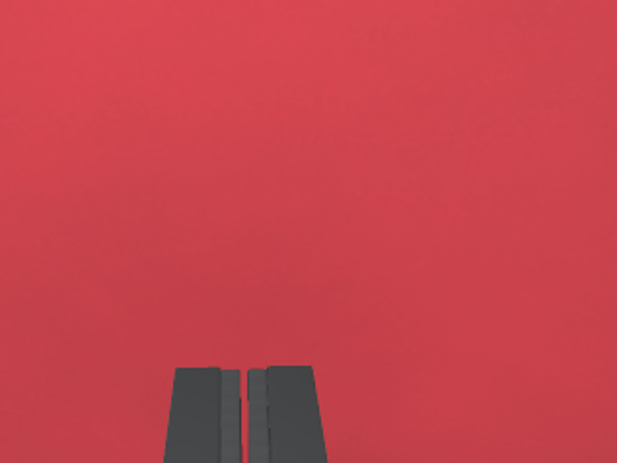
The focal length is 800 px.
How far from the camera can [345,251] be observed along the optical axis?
10.8cm

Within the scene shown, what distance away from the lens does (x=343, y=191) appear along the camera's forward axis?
0.334 ft

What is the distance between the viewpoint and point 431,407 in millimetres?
129

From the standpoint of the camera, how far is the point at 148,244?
10.6 cm

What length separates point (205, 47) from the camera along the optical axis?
0.089m

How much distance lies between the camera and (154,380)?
0.402 feet

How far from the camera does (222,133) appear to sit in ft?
0.314

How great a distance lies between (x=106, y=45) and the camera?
88mm
